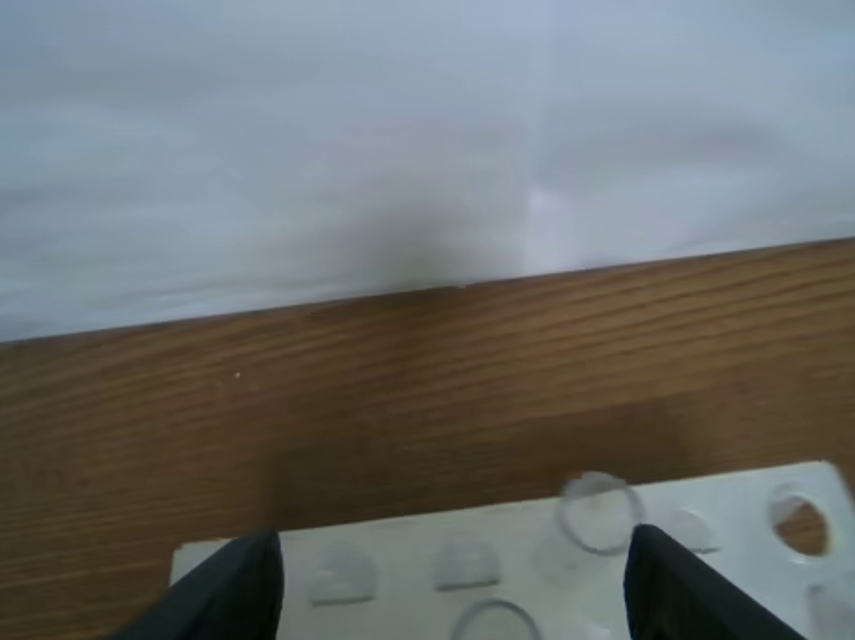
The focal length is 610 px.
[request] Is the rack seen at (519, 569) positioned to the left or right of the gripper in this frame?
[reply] Right.
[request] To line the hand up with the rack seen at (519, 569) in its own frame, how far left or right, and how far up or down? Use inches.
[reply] 0.6 inches to the right and 1.9 inches down.
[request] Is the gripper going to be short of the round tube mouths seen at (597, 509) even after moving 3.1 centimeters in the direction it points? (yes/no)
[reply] Yes.
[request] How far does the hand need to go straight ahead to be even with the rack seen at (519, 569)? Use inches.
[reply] 1.7 inches.
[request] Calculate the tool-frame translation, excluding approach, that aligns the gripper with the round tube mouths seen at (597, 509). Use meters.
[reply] 0.038 meters to the right and 0.039 meters down.
